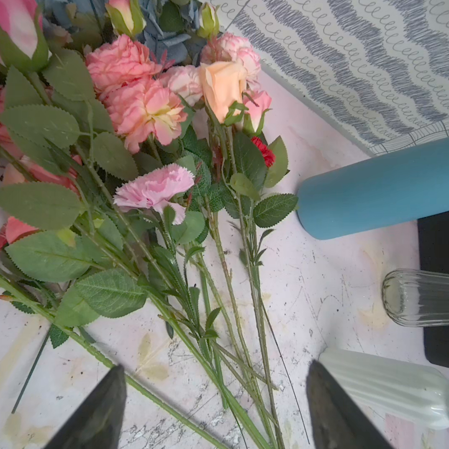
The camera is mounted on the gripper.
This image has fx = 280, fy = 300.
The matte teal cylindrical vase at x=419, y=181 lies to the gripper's right.
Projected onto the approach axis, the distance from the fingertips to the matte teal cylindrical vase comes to 236 millimeters.
